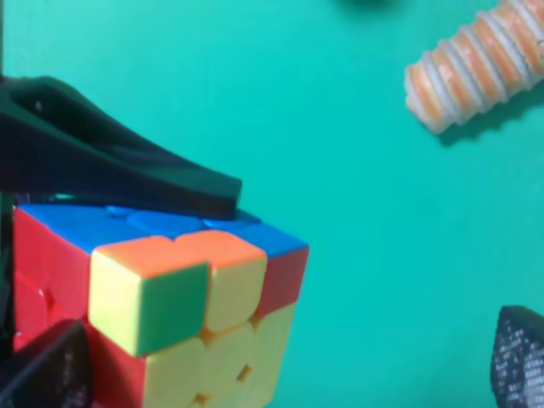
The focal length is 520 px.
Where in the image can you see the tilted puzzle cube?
[171,290]

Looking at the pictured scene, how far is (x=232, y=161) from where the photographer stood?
47.1cm

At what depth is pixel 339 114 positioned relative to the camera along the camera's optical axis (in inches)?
16.92

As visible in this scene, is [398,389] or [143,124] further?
[143,124]

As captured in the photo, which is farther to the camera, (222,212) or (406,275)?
(406,275)

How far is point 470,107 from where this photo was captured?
0.359 m

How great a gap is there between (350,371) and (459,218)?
143 mm

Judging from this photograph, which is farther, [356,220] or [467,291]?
[356,220]

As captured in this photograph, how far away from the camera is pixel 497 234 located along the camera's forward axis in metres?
0.367

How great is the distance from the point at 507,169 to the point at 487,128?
0.033 m

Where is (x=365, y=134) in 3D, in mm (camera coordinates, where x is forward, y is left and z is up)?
(418, -74, 57)

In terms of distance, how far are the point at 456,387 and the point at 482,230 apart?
4.41 inches

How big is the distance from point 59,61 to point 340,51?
0.332m

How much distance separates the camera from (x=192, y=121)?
1.626 ft

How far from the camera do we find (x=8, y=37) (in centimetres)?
62.9

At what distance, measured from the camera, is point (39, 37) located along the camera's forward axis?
1.982ft

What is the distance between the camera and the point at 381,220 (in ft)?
1.328

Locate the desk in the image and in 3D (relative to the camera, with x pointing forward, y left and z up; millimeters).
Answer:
(340,170), at (424, -55, 28)

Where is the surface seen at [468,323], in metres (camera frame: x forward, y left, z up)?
(0.370, -0.138, -0.084)
